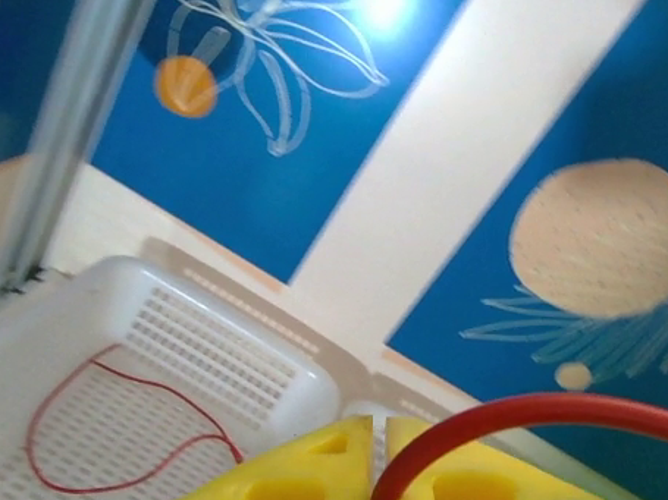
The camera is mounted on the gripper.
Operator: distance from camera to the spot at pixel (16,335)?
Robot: Around 44.5 cm.
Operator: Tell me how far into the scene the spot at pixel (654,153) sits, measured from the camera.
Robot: Maybe 50.1 cm.
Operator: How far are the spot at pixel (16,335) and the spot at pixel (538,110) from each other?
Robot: It comes to 46.6 cm.
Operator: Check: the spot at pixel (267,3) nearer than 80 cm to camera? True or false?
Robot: true
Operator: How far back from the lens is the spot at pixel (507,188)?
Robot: 54.3 cm from the camera.
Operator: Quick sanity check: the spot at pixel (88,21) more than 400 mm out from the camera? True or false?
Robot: true
